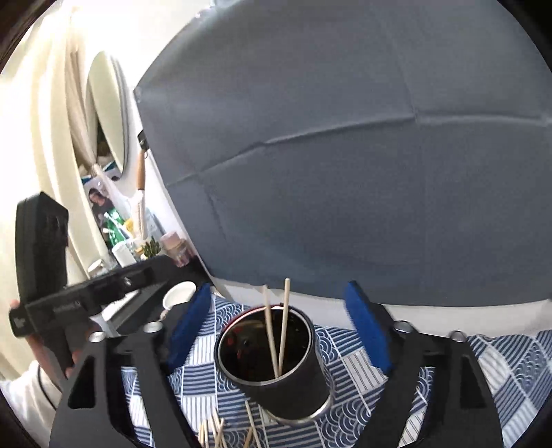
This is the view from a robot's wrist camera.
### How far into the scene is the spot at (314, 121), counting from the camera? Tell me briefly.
Measured from the camera, the spot at (314, 121) is 24.3 centimeters away.

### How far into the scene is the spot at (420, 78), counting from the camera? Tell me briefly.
Measured from the camera, the spot at (420, 78) is 14.6 centimeters away.

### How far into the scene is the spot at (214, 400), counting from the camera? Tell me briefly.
Measured from the camera, the spot at (214, 400) is 26.4 centimeters away.

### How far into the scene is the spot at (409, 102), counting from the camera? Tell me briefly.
Measured from the camera, the spot at (409, 102) is 16.9 centimeters away.

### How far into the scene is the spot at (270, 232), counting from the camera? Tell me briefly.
Measured from the camera, the spot at (270, 232) is 39.4 centimeters away.

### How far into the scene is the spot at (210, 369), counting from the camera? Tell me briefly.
Measured from the camera, the spot at (210, 369) is 32.8 centimeters away.

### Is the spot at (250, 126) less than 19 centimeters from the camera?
No.

